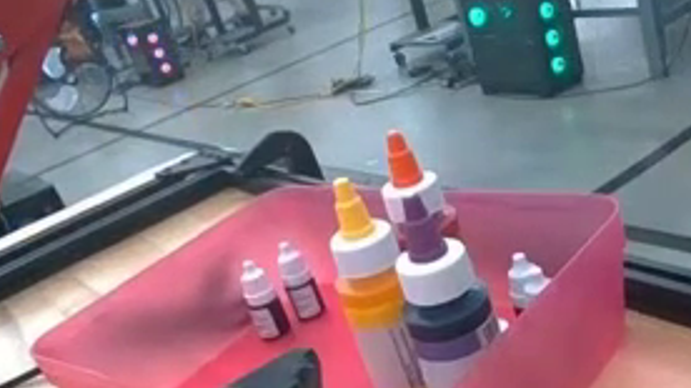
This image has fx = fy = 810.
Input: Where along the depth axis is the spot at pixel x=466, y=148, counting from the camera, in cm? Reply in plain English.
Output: Looking through the camera, the spot at pixel x=466, y=148 is about 278 cm away.
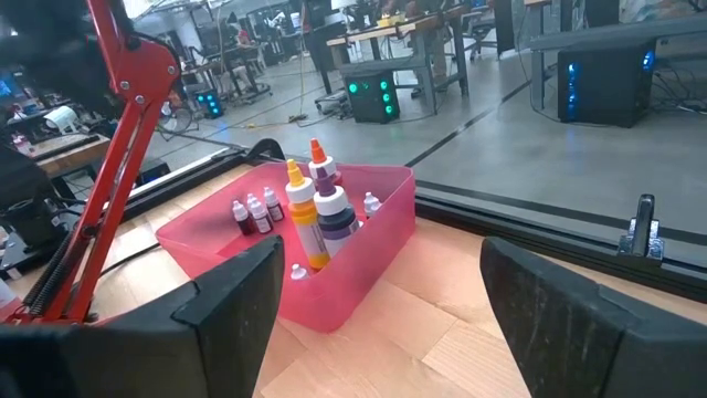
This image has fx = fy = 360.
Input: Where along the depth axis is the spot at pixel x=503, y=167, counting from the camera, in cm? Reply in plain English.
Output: Looking through the camera, the spot at pixel x=503, y=167 is about 201 cm away.
